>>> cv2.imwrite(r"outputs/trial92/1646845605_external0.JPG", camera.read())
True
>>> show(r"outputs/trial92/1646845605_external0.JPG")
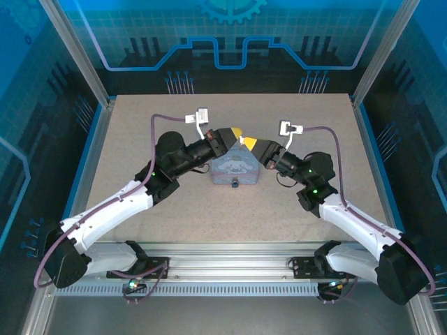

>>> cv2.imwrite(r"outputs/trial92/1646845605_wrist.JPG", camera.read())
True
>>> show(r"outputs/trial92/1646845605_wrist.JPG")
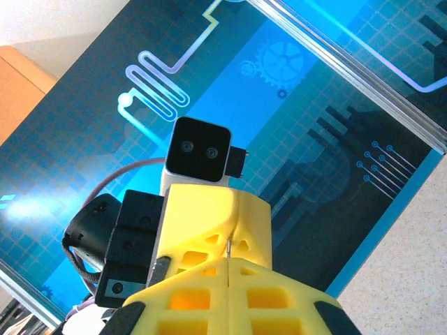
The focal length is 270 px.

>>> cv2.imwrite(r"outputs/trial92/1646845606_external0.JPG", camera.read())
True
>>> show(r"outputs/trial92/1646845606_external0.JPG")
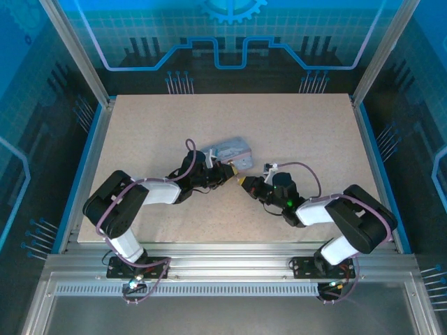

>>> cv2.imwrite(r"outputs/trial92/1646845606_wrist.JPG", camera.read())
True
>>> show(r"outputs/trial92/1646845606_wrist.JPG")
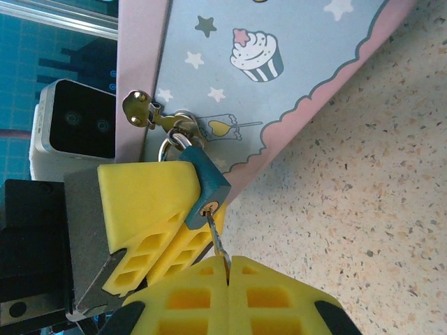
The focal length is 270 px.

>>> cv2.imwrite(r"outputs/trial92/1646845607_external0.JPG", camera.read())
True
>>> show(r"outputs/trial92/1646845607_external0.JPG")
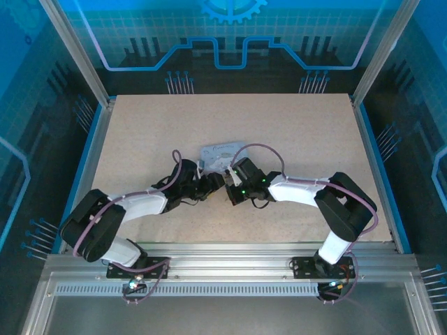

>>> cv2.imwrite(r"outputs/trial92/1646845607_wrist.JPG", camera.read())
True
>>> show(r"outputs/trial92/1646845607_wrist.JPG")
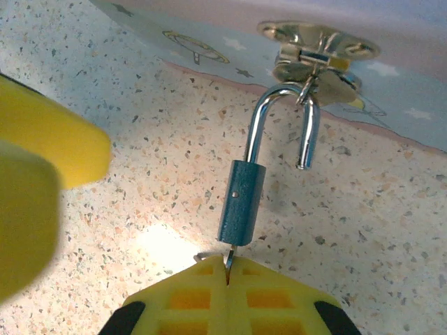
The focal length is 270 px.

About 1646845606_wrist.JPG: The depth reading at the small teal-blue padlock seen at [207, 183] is 10.2 cm.
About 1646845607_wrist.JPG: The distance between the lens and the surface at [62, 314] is 14.8 cm.
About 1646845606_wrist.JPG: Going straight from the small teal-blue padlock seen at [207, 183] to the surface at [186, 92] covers 3.5 cm.
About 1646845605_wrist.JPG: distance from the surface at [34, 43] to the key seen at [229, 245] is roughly 219.6 cm
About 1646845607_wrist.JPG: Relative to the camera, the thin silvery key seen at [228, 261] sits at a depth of 8.6 cm.
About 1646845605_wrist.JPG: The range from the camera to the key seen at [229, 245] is 10.3 cm.
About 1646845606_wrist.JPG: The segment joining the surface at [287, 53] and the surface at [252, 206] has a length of 18.4 cm.
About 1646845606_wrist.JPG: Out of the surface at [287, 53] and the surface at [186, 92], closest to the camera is the surface at [287, 53].
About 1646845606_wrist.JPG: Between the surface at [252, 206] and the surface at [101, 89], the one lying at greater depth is the surface at [101, 89].
